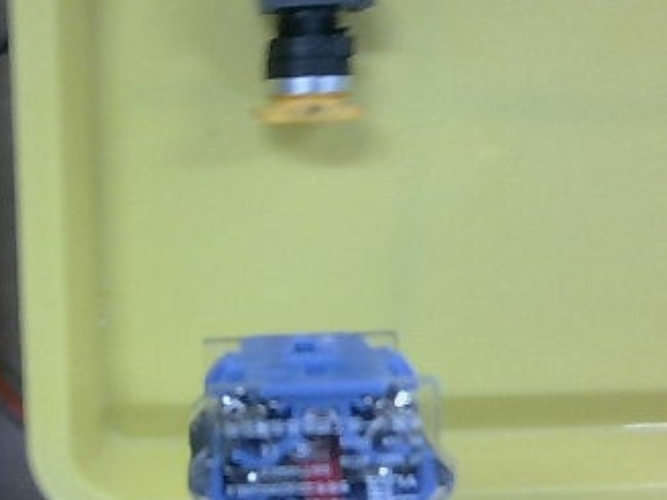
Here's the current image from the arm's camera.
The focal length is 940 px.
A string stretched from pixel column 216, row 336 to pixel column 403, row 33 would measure 13 cm.
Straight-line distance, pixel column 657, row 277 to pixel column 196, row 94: 19 cm.
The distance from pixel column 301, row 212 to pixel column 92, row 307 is 8 cm.
